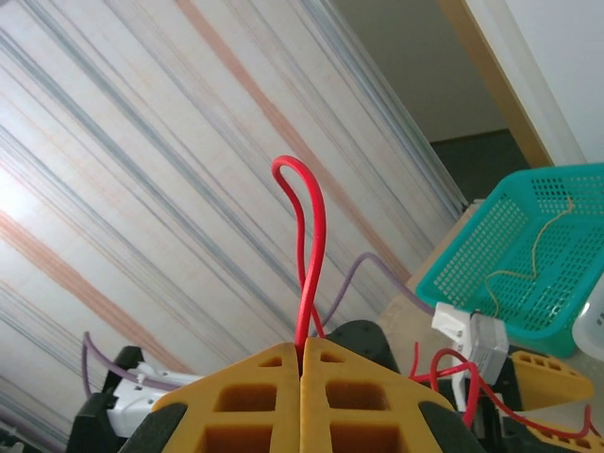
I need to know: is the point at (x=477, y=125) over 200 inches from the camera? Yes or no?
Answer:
no
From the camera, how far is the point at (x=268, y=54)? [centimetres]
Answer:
80.5 centimetres
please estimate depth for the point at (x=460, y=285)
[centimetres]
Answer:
71.2 centimetres
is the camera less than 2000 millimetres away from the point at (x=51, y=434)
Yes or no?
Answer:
yes
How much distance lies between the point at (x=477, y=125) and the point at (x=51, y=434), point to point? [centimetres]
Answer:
304.4 centimetres
